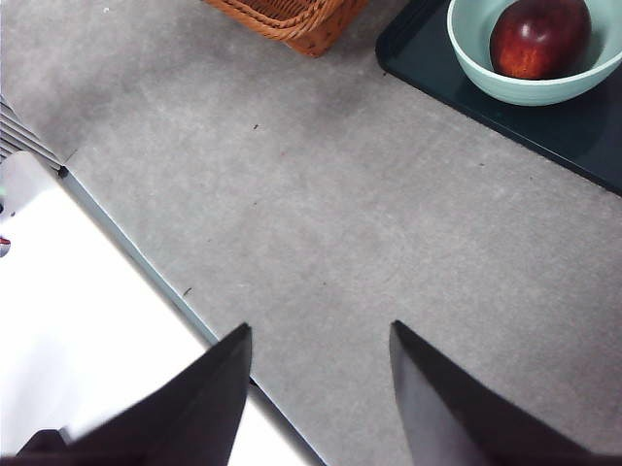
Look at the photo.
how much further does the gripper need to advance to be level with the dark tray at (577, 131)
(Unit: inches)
The fingertips would come level with the dark tray at (577, 131) after a forward move of 8.0 inches.
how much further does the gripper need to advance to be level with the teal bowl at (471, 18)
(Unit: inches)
The fingertips would come level with the teal bowl at (471, 18) after a forward move of 9.9 inches.
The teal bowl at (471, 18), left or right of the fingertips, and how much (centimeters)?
Measured left/right from the fingertips, the teal bowl at (471, 18) sits 11.1 centimeters right.
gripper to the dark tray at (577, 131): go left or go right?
From the hand's current position, the dark tray at (577, 131) is to the right.
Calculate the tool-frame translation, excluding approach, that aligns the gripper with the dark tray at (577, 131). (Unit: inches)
The sideways and vertical offset from the gripper's axis to the dark tray at (577, 131) is 7.0 inches right and 1.1 inches up.
